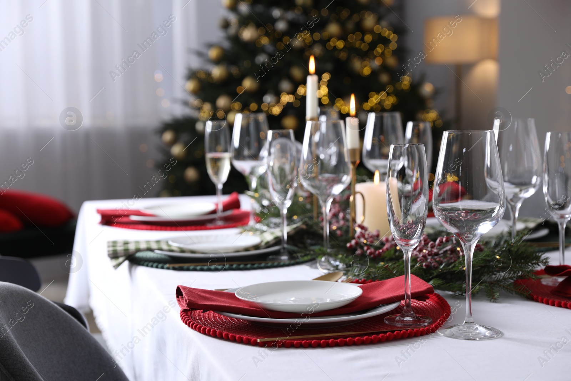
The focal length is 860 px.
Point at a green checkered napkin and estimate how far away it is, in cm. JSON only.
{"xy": [162, 244], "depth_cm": 152.8}
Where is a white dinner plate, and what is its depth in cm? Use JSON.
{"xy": [315, 320], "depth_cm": 106.1}
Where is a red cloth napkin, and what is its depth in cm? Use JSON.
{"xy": [357, 305], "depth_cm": 110.0}
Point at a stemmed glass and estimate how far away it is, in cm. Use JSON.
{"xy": [468, 205], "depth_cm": 103.8}
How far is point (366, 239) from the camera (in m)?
1.415
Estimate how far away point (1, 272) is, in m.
1.934
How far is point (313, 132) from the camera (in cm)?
138.3
